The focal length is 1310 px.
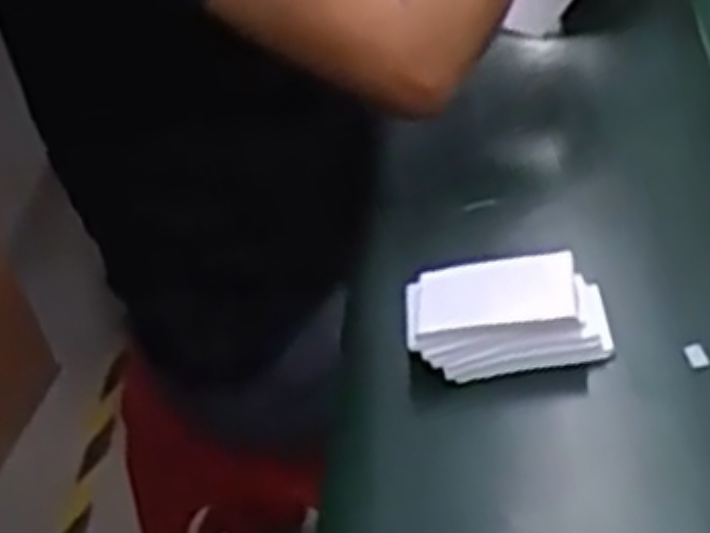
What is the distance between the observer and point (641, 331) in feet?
2.75

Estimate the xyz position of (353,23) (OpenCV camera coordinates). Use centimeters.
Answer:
(0.0, -17.8, 97.5)

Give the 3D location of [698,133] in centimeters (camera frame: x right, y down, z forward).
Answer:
(26.9, -10.4, 100.5)

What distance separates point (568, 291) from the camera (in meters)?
0.83

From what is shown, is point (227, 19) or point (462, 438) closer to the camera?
point (462, 438)

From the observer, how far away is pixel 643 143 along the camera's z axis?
3.419 ft

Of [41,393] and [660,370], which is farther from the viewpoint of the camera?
[41,393]

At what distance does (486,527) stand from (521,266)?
0.19 m

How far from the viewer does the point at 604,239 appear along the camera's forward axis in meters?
0.96

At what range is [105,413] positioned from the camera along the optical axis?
1.93 metres

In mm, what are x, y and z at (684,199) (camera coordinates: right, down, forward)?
(246, -51, 962)

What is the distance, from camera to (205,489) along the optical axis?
132.1 centimetres

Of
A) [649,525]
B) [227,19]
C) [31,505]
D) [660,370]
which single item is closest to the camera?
[649,525]

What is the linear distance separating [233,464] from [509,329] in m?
0.52

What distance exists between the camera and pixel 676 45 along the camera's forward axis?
1108 millimetres

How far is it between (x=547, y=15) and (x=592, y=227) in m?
0.25

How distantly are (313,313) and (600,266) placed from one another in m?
0.28

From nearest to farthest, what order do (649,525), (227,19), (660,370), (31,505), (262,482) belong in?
(649,525)
(660,370)
(227,19)
(262,482)
(31,505)

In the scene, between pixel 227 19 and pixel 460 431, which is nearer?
pixel 460 431

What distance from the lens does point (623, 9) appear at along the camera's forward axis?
1167 millimetres

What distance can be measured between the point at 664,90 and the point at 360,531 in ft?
1.66

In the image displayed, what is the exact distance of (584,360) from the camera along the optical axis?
820mm

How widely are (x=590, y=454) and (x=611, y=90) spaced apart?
430 millimetres
